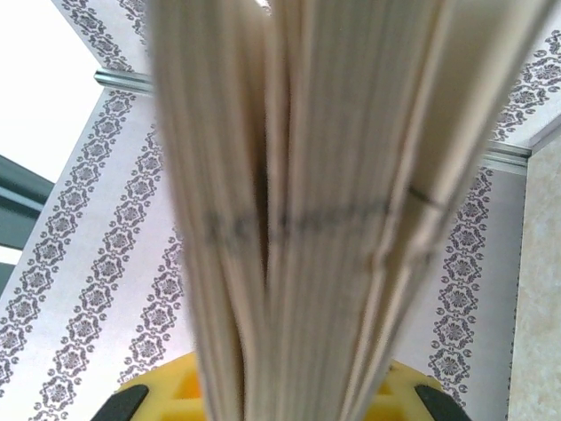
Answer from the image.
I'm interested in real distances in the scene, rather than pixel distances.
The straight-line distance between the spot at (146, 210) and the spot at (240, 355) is 725 mm.
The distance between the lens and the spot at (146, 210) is 732 mm.
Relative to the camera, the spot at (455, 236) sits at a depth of 674 mm.
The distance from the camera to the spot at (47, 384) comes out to 641 mm.
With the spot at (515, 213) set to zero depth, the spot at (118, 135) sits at 121 mm.
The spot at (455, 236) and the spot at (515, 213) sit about 123 mm from each other.
